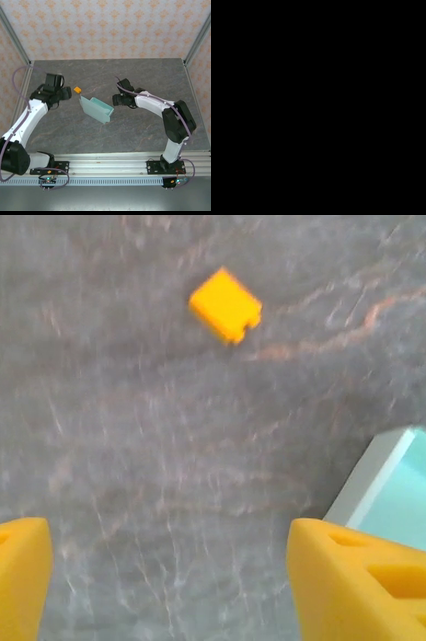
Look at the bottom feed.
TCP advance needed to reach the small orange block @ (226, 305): 8 inches.
